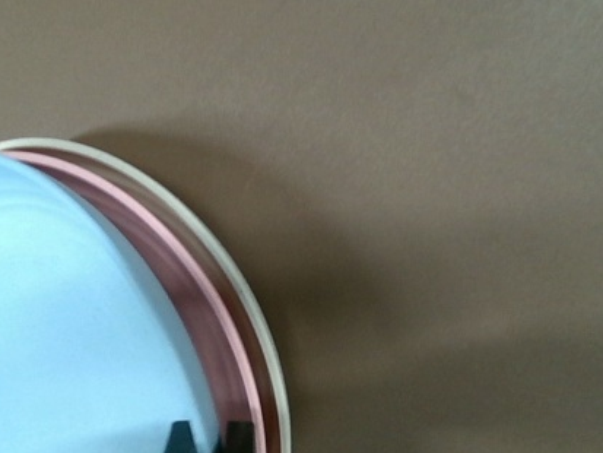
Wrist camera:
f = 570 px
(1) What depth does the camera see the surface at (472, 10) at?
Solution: 6.4 inches
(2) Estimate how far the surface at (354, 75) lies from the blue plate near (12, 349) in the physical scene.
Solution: 6.1 inches
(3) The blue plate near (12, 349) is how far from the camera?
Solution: 7.9 inches
